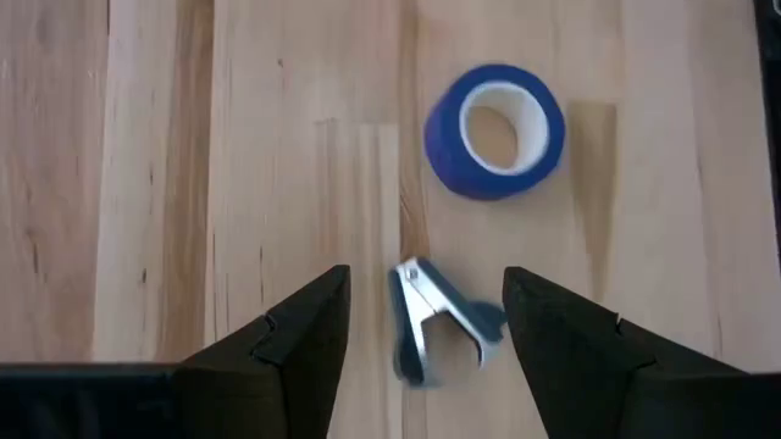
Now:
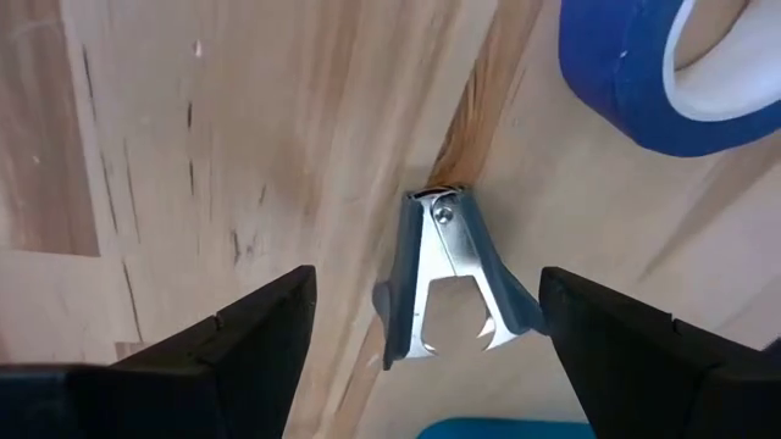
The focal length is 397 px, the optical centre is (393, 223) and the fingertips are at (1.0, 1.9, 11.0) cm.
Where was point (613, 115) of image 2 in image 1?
[474, 192]
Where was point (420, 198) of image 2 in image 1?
[395, 268]
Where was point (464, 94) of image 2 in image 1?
[400, 210]
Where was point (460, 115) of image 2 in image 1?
[403, 221]
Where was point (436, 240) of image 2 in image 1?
[415, 293]
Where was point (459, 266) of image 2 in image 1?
[435, 306]
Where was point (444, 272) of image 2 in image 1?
[428, 314]
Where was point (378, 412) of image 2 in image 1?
out of view
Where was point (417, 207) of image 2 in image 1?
[395, 274]
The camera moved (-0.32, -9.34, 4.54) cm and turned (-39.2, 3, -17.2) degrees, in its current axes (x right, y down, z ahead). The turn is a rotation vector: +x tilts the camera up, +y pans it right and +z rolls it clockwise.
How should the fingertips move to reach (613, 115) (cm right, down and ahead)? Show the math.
Match in image 1: (474, 192)
Lens distortion: small
Corrected for the turn = (474, 192) rotated by (39.2, -3, 17.2) degrees = (534, -110)
Shift in y = -110 − 115 = -225 px
Pixels from centre = -110 − 223 = -333 px
Depth = (focal length × move down − pixels from centre × move ahead) ÷ shift = (397 × (-9.34) − (-333) × 4.54) ÷ (-225) = (-3707.98 − (-1511.82)) ÷ (-225) = -2196.16 ÷ (-225) = 9.8 cm
Right of the camera = (x − centre x) × depth ÷ focal length = (613 − 393) × 9.8 ÷ 397 = 5.4 cm
Down from the camera = (y − centre y) × depth ÷ focal length = (115 − 223) × 9.8 ÷ 397 = -2.7 cm
Offset = (right, down, depth) − fingertips = (5.4, -2.7, 9.8) − (1.0, 1.9, 11.0) = (4.4, -4.6, -1.2) cm
Between the fingers? no
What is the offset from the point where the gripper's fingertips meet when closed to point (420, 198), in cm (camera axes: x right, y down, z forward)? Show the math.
Match in image 1: (395, 268)
Lens distortion: small
Corrected for the turn = (395, 268) rotated by (39.2, -3, 17.2) degrees = (403, -33)
Shift in y = -33 − 198 = -231 px
Pixels from centre = -33 − 223 = -256 px
Depth = (focal length × move down − pixels from centre × move ahead) ÷ shift = (397 × (-9.34) − (-256) × 4.54) ÷ (-231) = (-3707.98 − (-1162.24)) ÷ (-231) = -2545.74 ÷ (-231) = 11.0 cm
Right of the camera = (x − centre x) × depth ÷ focal length = (420 − 393) × 11.0 ÷ 397 = 0.7 cm
Down from the camera = (y − centre y) × depth ÷ focal length = (198 − 223) × 11.0 ÷ 397 = -0.7 cm
Offset = (right, down, depth) − fingertips = (0.7, -0.7, 11.0) − (1.0, 1.9, 11.0) = (-0.3, -2.6, 0.0) cm
Between the fingers? no
